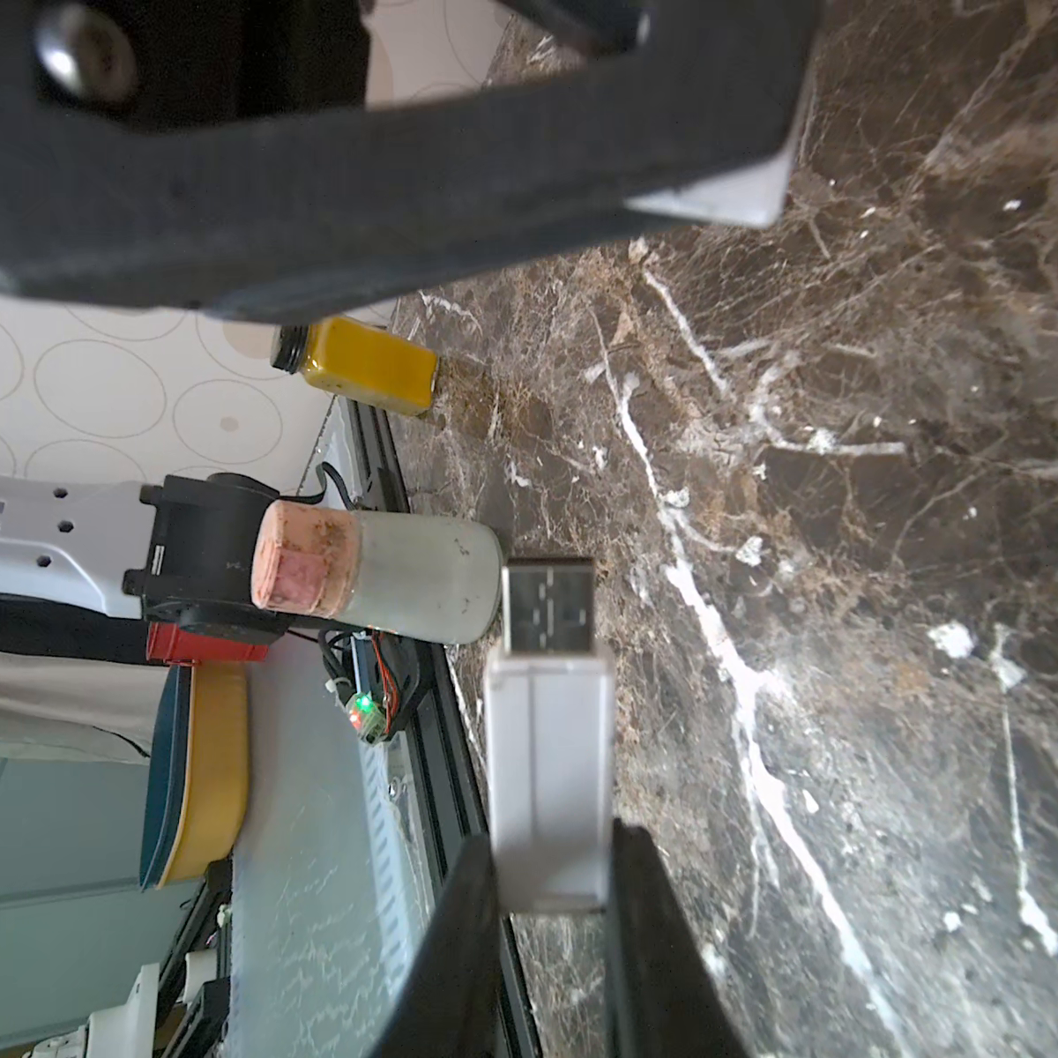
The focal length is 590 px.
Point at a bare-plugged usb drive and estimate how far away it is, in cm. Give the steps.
Pixel: (549, 681)
Endpoints: (549, 559), (549, 912)
Size in pixels = 912 - 559 = 353 px
Physical size: about 5.0 cm
Distance = focal length * physical size / size in pixels = 590 * 5.0 / 353 = 8.4 cm
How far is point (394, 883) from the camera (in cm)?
35.1
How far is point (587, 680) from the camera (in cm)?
8.0
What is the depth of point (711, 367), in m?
0.224
